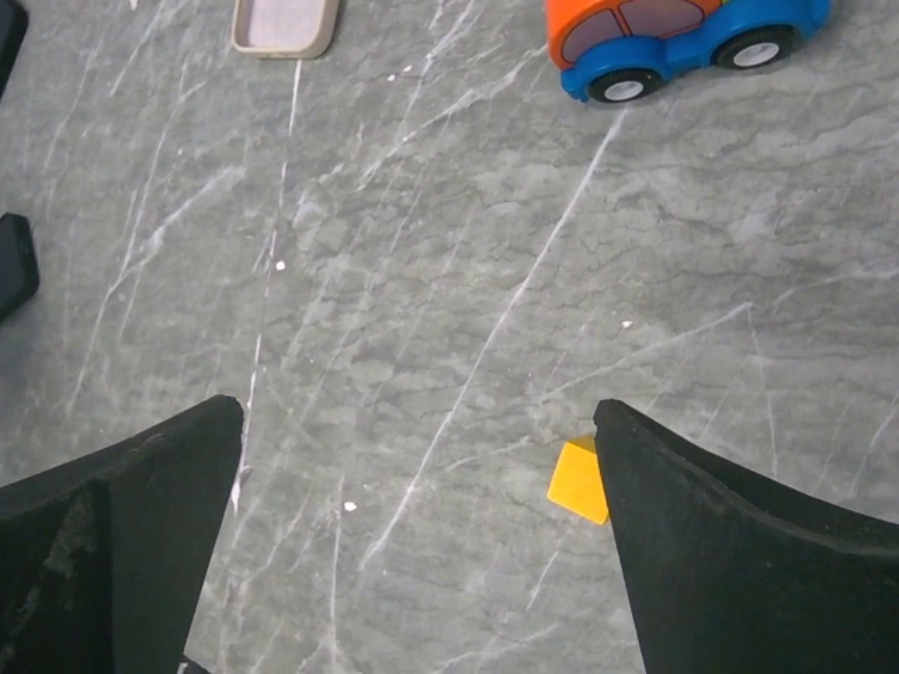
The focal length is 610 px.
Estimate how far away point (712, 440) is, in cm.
23.5
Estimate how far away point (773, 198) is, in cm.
22.7
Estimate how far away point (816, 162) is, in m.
0.22
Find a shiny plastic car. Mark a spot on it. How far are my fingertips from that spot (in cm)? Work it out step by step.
Where the fingertips would meet: at (414, 410), depth ~ 14.9 cm
Shiny plastic car: at (674, 44), depth ~ 22.7 cm
Forward = object depth - fingertip depth = 22.7 - 14.9 = 7.8 cm
Right of the fingertips ~ 9.5 cm
Down from the fingertips ~ -12.7 cm
Distance = sqrt(forward**2 + right**2 + down**2) = sqrt(7.8**2 + 9.5**2 + (-12.7)**2) = 17.7 cm
